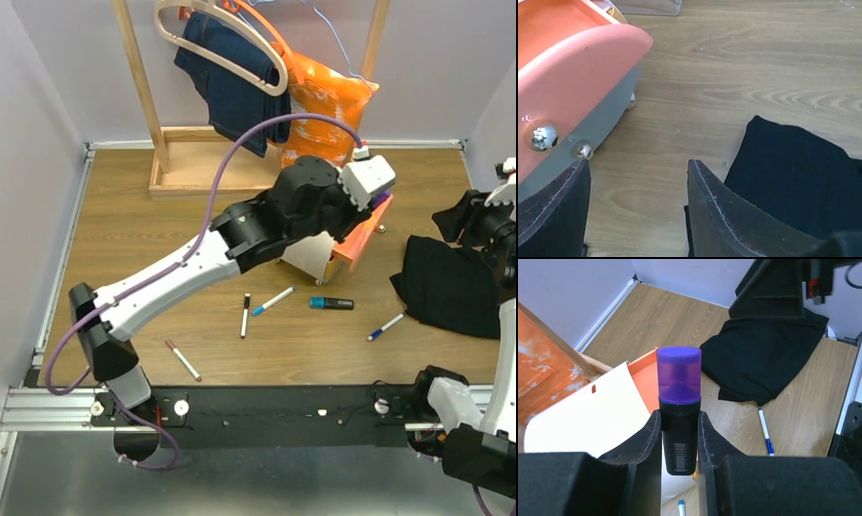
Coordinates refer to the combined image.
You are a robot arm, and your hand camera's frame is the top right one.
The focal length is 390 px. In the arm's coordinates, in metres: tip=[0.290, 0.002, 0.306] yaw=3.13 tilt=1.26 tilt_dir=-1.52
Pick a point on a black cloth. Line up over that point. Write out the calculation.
Black cloth: pixel (846, 185)
Where the gripper would land: (703, 233)
Offset right in the image ≈ 0.147 m
Offset up in the image ≈ 0.040 m
Image right, in the arm's axes = (cos(yaw), sin(yaw)) = (cos(3.13), sin(3.13)) = (-1.000, 0.012)
Image up, in the arm's axes = (-sin(yaw), cos(yaw)) = (-0.012, -1.000)
Move = offset right * image right + offset up * image up = 0.147 * (-1.000, 0.012) + 0.040 * (-0.012, -1.000) = (-0.147, -0.038) m
New position = tip + move = (0.290, 0.002) + (-0.147, -0.038) = (0.143, -0.036) m
Distance to move = sqrt((-0.147)^2 + (-0.038)^2) = 0.152 m
Lined up already (within 0.02 m)? 0.152 >= 0.02, so no
